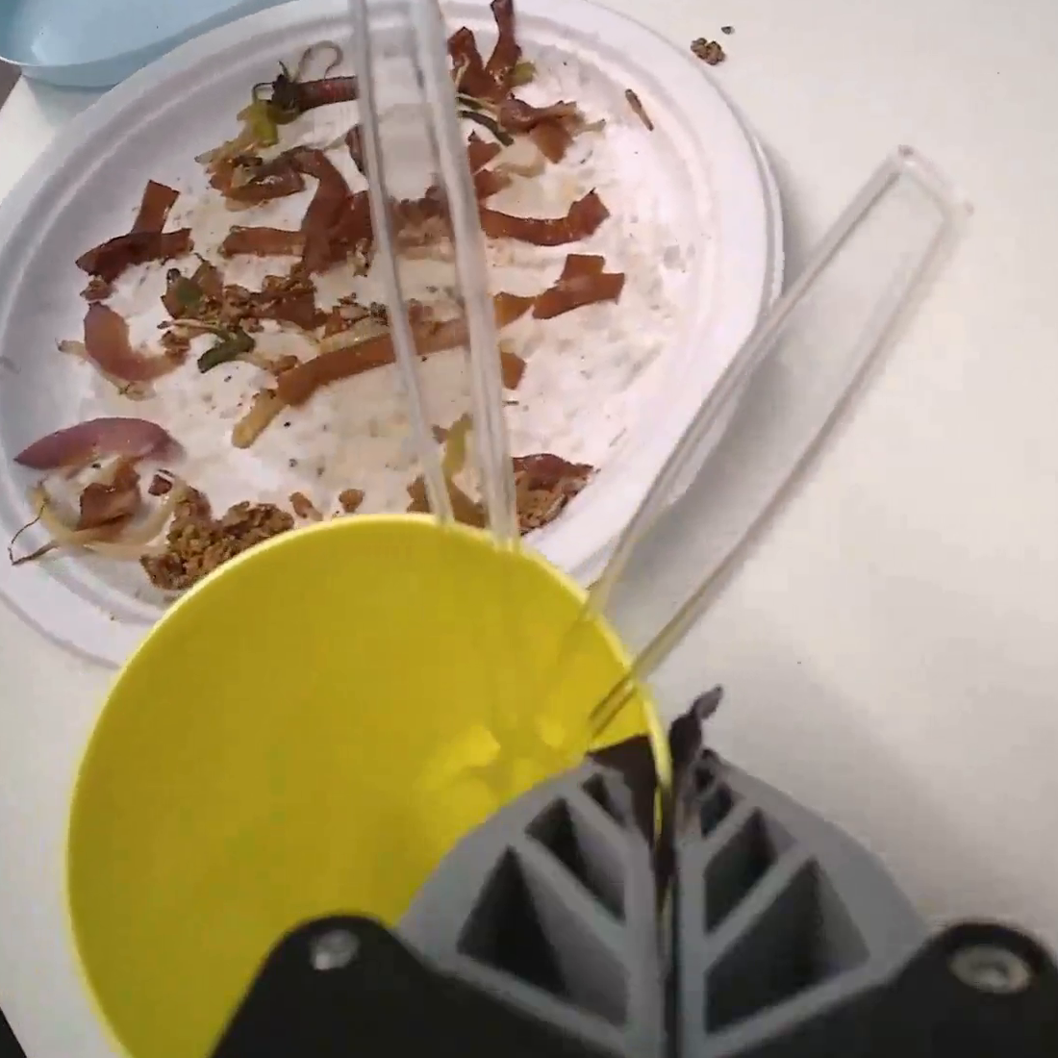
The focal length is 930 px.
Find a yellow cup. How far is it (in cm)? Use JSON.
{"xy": [375, 678], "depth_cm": 15.9}
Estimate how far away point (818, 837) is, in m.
0.097
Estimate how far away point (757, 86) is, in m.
0.312
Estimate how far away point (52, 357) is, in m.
0.280
